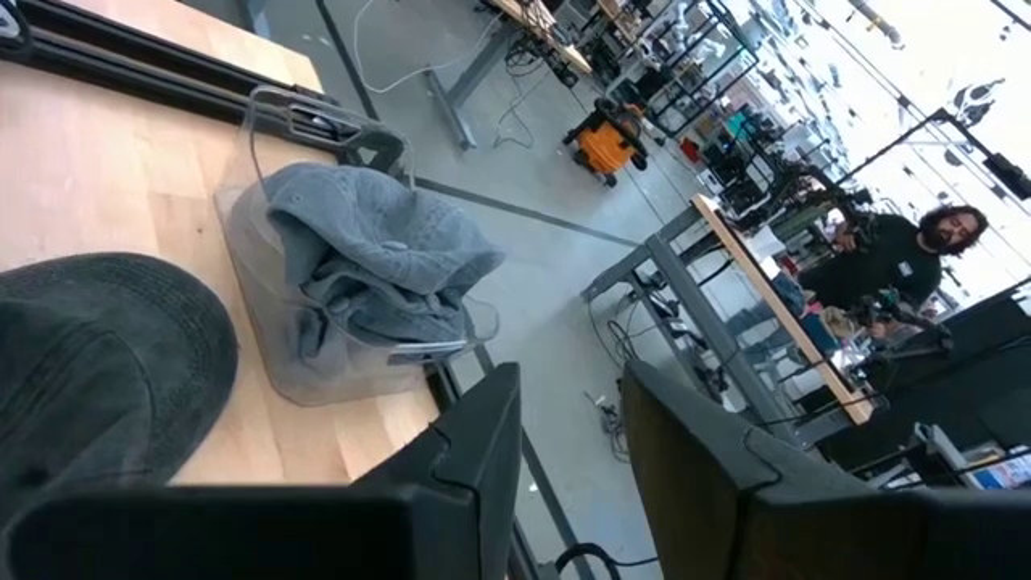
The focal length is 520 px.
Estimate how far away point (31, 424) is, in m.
0.249
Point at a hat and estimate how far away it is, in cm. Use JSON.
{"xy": [116, 327], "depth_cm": 28.8}
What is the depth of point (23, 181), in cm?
34.5
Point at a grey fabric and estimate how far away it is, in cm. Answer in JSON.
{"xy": [389, 252], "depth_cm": 33.5}
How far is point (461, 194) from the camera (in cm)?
267.1
